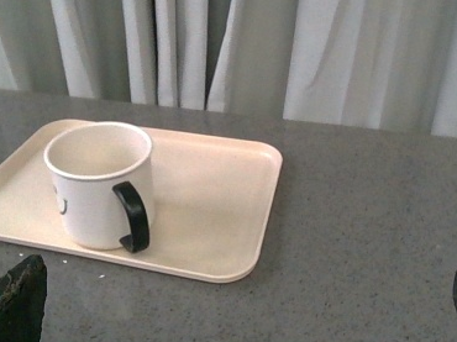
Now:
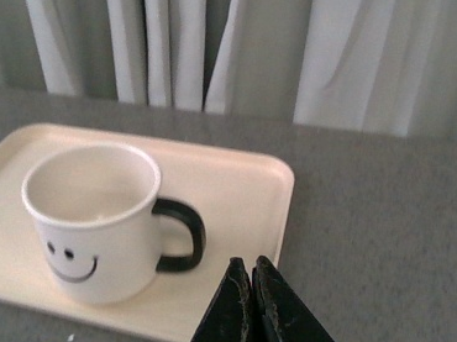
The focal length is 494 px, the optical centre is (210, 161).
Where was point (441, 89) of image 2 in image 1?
[407, 87]
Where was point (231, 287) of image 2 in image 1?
on the gripper
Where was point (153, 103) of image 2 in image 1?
[162, 103]
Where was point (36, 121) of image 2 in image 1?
[61, 118]
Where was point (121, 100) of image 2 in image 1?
[134, 102]
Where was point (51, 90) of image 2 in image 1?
[73, 94]
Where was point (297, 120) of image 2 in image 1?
[285, 116]
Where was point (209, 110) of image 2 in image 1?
[210, 109]
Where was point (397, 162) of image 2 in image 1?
[370, 148]
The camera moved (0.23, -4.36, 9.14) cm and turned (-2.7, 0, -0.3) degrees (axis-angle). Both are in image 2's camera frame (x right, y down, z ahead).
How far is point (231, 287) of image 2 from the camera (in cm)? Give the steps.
In image 1: it moves with the camera, so can't triangulate
Depth ≈ 8.6 cm
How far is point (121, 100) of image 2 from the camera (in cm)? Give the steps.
In image 1: (134, 102)
Lens distortion: small
Without the rotation = (134, 102) rotated by (2.7, 0, 0.3) degrees = (134, 78)
Parallax in y = 78 − 100 = -22 px
Pixels from centre = 78 − 161 = -83 px
Depth = (focal length × move down − pixels from centre × move ahead) / parallax = (494 × (-4.36) − (-83) × 9.14) / (-22) = (-2153.84 − (-758.62)) / (-22) = -1395.22 / (-22) = 63.4 cm
